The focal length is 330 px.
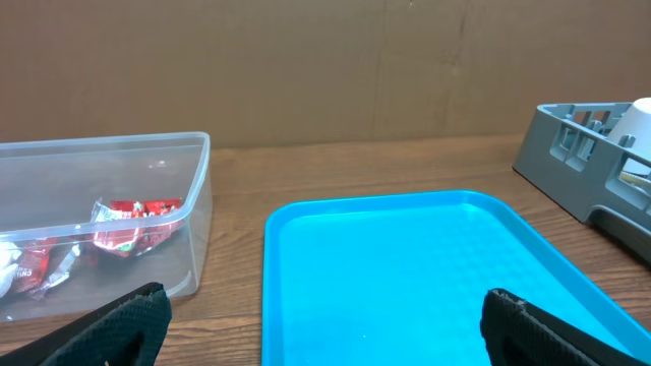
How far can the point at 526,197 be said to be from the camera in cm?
46.4

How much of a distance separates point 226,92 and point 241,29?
103 mm

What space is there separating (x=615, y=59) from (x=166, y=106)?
844mm

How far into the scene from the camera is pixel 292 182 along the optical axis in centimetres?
49.8

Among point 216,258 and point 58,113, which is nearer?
point 216,258

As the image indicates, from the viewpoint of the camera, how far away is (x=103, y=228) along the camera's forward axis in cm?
24.0

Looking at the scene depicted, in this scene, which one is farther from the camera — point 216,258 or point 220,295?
point 216,258

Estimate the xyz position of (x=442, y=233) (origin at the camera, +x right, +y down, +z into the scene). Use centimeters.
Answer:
(13.7, 5.8, 38.9)

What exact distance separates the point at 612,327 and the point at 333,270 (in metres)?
0.245

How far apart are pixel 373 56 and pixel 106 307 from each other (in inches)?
22.26

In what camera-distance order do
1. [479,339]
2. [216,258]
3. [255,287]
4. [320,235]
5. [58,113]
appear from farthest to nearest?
[58,113]
[320,235]
[216,258]
[255,287]
[479,339]

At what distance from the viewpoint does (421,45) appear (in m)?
0.568

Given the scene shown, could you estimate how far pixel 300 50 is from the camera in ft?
1.787

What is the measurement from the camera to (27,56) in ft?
1.630

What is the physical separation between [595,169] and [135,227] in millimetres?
488

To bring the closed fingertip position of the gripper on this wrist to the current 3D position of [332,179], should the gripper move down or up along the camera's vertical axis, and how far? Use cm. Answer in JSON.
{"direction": "up", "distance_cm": 4.0}

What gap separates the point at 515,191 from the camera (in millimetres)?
478

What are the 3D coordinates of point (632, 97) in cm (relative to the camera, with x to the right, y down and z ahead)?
(63.5, -18.1, 68.1)

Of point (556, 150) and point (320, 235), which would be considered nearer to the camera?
point (320, 235)

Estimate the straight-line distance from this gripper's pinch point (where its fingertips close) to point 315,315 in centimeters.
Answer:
21.1

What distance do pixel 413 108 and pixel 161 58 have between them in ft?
1.451

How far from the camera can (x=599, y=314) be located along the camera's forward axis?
287 millimetres

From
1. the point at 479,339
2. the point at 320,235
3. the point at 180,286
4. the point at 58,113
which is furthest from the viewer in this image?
the point at 58,113

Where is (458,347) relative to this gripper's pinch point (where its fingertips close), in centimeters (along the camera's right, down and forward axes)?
(10.7, 9.8, 16.8)

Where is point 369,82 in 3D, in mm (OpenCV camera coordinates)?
(76, -180, 588)

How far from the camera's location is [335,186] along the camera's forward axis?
487 millimetres

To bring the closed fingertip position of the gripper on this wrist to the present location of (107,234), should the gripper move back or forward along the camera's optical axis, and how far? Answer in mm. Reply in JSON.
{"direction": "forward", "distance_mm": 146}
